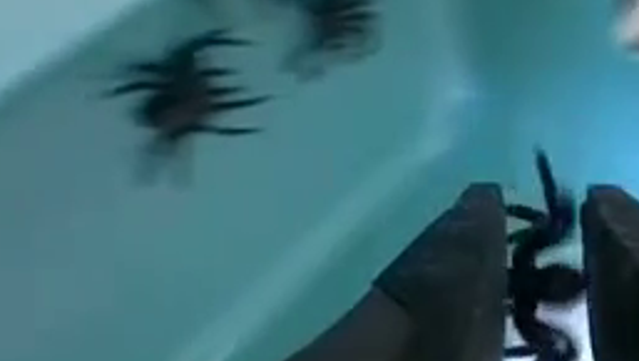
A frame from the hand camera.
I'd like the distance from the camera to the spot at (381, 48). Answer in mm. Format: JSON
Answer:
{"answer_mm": 216}
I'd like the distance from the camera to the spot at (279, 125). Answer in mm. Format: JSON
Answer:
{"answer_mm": 202}
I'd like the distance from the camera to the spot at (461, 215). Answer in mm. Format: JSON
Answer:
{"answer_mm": 93}
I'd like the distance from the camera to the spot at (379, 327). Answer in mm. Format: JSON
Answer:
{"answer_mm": 69}
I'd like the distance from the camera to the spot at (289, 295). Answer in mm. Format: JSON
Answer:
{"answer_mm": 210}
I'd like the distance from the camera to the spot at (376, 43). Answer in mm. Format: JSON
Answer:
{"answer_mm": 215}
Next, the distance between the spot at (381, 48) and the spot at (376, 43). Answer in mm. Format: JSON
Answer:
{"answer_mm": 2}
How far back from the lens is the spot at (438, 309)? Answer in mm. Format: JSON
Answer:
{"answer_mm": 71}
